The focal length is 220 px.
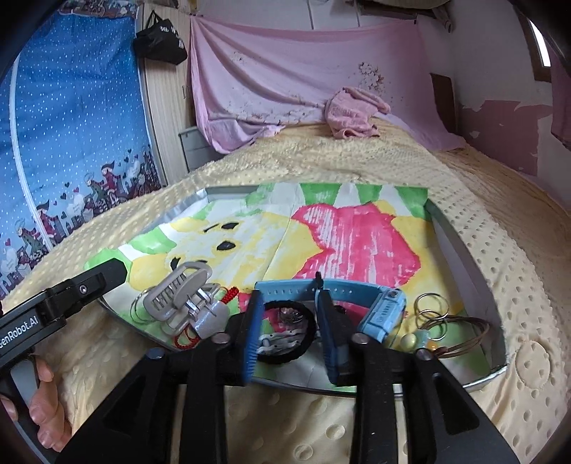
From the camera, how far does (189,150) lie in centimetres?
123.2

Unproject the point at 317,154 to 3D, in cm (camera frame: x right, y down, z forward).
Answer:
(8.7, -25.1, 60.0)

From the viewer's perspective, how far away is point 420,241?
216 mm

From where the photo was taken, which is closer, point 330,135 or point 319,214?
point 319,214

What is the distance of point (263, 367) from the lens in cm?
12.1

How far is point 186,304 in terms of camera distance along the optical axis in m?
0.13

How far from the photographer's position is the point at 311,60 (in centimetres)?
109.1

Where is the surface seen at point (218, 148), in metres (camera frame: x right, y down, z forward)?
(-0.390, -0.527, 1.135)

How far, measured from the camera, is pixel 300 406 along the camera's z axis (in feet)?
0.33

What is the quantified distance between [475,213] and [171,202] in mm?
515

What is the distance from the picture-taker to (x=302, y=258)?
0.21 m

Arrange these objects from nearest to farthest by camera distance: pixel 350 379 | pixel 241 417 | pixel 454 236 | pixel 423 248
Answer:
pixel 350 379 → pixel 241 417 → pixel 454 236 → pixel 423 248

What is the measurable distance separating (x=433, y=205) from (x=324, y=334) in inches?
9.36

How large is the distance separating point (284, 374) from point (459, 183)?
1.668ft

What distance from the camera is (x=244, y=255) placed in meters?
0.23

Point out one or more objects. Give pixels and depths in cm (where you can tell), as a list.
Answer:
- blue watch (356, 300): 14.3 cm
- thin brown bangle (467, 336)
- grey tray (460, 243): 16.5 cm
- black hair tie (286, 332)

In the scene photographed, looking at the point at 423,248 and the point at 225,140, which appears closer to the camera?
the point at 423,248

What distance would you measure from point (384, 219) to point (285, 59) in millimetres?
1470
